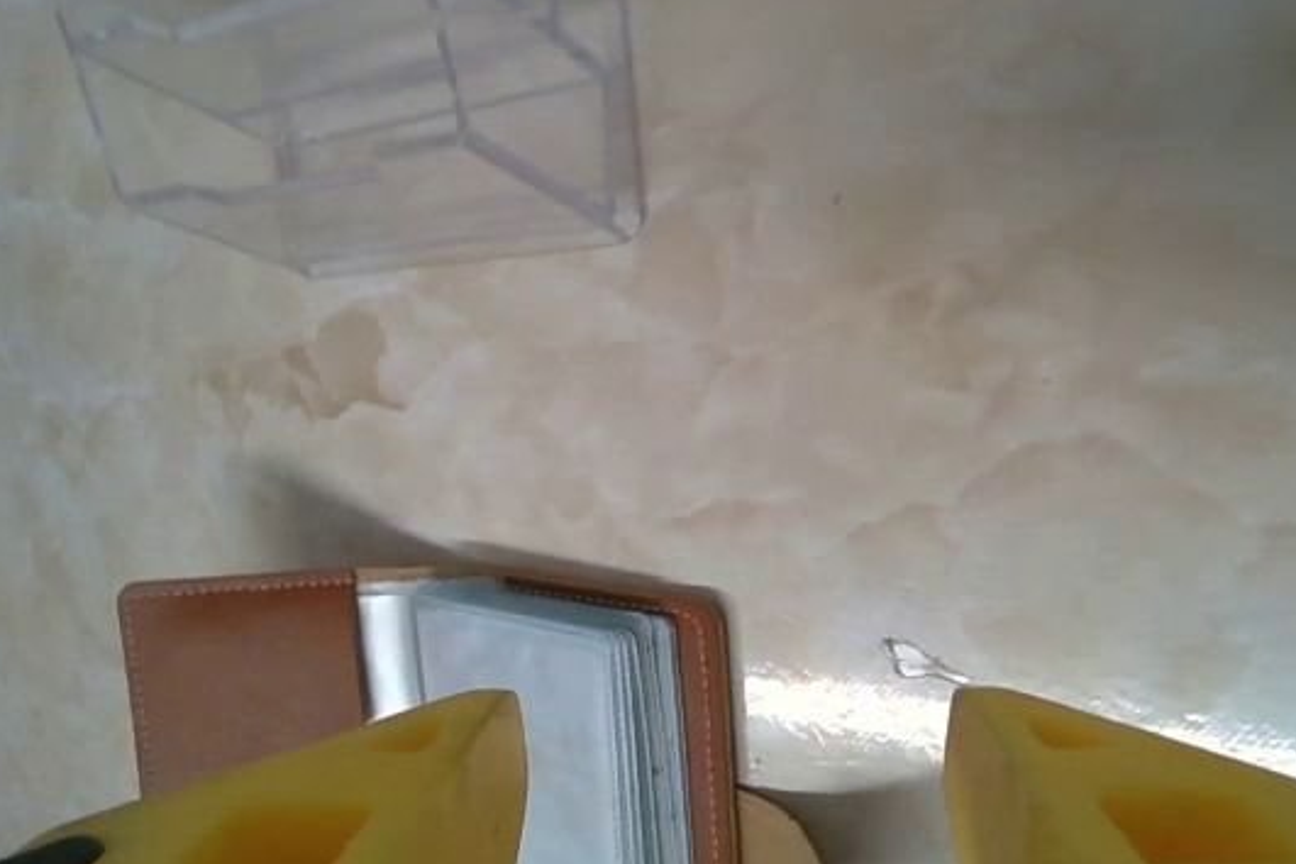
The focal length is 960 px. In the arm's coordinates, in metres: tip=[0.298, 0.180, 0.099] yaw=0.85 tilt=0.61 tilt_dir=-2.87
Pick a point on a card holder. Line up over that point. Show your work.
Card holder: at (237, 674)
Where the gripper would land: (987, 511)
Offset right in the picture ≈ -0.171 m
Offset up in the picture ≈ -0.056 m
Picture right, in the arm's axes = (cos(yaw), sin(yaw)) = (cos(0.85), sin(0.85)) = (0.660, 0.751)
Picture up, in the arm's axes = (-sin(yaw), cos(yaw)) = (-0.751, 0.660)
Move = offset right * picture right + offset up * picture up = -0.171 * (0.660, 0.751) + (-0.056) * (-0.751, 0.660) = (-0.071, -0.165) m
Target = tip + move = (0.298, 0.180) + (-0.071, -0.165) = (0.227, 0.015) m
Distance to move = sqrt((-0.071)^2 + (-0.165)^2) = 0.180 m
Lined up before moving (within 0.02 m)? 0.180 >= 0.02, so no
